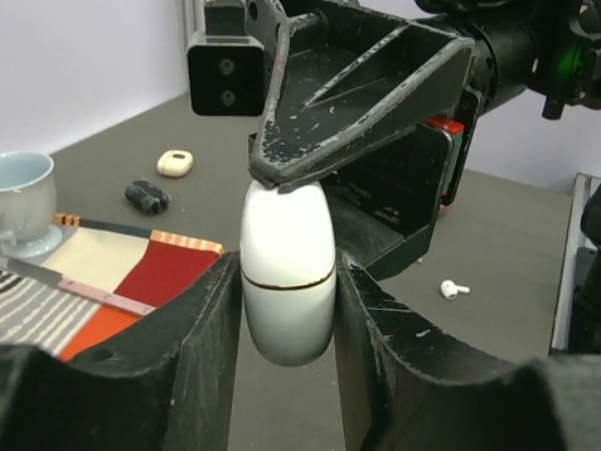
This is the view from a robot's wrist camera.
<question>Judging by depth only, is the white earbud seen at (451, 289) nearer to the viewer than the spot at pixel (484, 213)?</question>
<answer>Yes.</answer>
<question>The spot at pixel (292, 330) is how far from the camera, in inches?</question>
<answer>4.6 in.</answer>
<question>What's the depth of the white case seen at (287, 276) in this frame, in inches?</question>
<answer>4.4 in.</answer>
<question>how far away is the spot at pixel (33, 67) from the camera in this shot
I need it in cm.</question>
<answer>69.2 cm.</answer>
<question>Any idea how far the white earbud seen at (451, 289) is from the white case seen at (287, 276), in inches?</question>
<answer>17.5 in.</answer>
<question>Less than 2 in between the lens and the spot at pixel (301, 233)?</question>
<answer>No.</answer>
